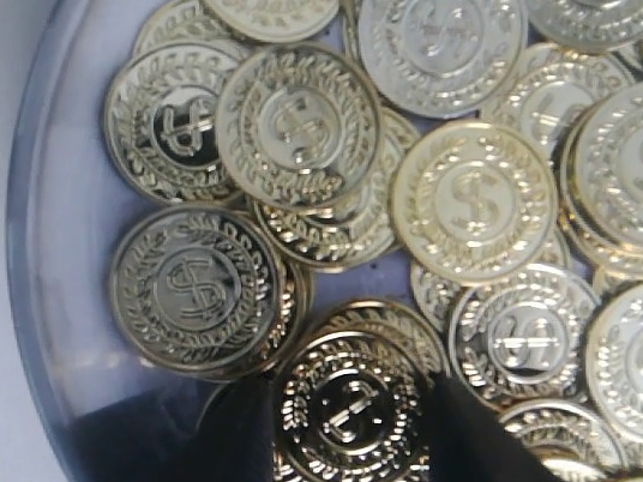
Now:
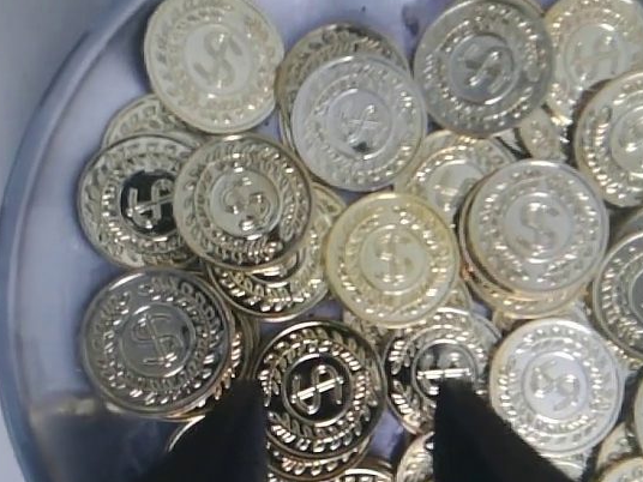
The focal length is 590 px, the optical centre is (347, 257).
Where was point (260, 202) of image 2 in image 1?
[318, 128]
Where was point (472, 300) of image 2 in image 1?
[570, 255]
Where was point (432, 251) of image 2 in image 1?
[524, 195]
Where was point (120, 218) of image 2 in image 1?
[154, 144]
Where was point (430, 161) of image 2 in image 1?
[527, 81]
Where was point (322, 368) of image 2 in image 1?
moved
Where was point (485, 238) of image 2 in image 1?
[594, 178]
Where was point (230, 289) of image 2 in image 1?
[281, 232]
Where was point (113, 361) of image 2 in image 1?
[146, 310]
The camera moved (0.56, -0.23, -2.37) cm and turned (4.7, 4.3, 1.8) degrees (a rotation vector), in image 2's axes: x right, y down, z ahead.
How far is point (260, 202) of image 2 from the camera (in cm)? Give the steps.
Match in image 1: (318, 128)
Lens distortion: small
Without the rotation = (318, 128) rotated by (-4.7, -4.3, -1.8) degrees = (271, 179)
Parallax in y = 179 - 202 = -23 px
Pixels from centre = 179 - 257 = -78 px
Depth = (focal length * move down - pixels from centre * move ahead) / parallax = (590 * (-0.23) - (-78) * (-2.37)) / (-23) = (-135.7 - 184.86) / (-23) = -320.56 / (-23) = 13.9 cm
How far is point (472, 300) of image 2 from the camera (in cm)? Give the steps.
Match in image 1: (570, 255)
Lens distortion: small
Without the rotation = (570, 255) rotated by (-4.7, -4.3, -1.8) degrees = (522, 297)
Parallax in x = 522 - 472 = 50 px
Pixels from centre = 522 - 347 = 175 px
Depth = (focal length * move right - pixels from centre * move ahead) / parallax = (590 * 0.56 - 175 * (-2.37)) / 50 = (330.4 - (-414.75)) / 50 = 745.15 / 50 = 14.9 cm
